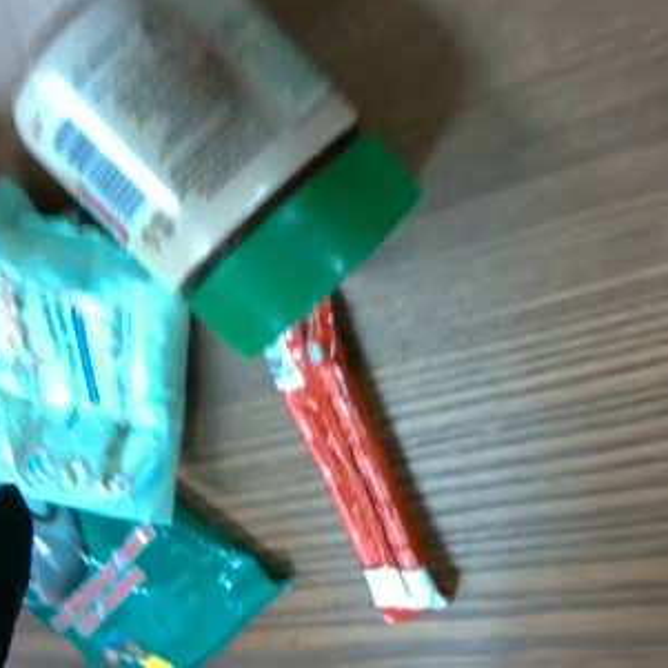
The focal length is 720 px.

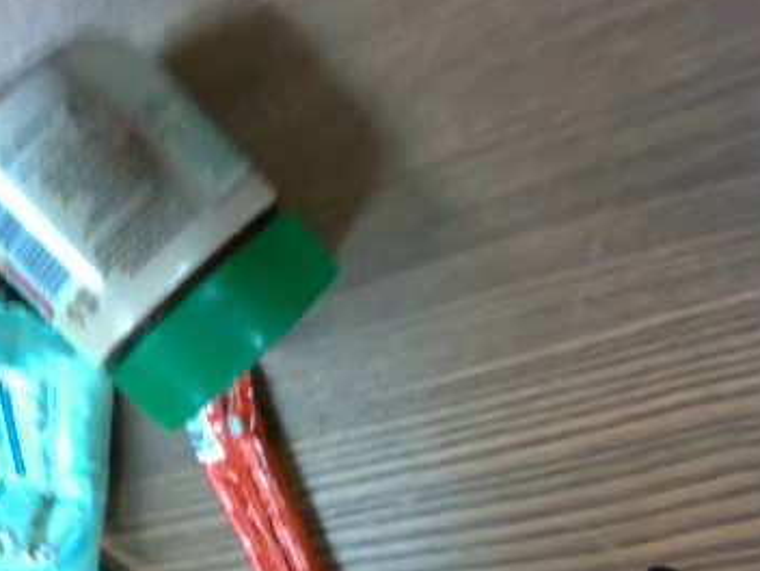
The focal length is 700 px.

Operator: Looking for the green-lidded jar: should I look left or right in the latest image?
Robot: Left.
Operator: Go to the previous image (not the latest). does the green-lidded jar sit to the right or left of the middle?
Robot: Left.
